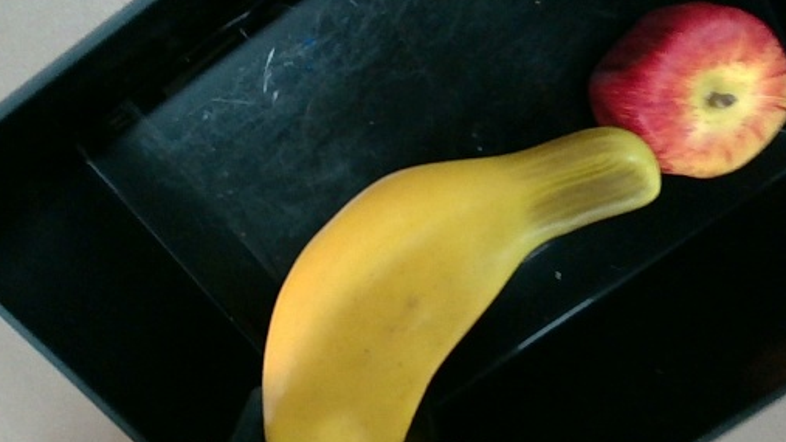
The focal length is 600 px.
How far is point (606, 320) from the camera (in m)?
0.297
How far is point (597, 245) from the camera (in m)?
0.307
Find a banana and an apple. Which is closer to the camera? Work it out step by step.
Banana: at (383, 292), depth ≈ 12.6 cm
Apple: at (696, 78), depth ≈ 22.5 cm
Depths: 12.6 < 22.5
Closer to the camera: banana
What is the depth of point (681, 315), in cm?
27.2
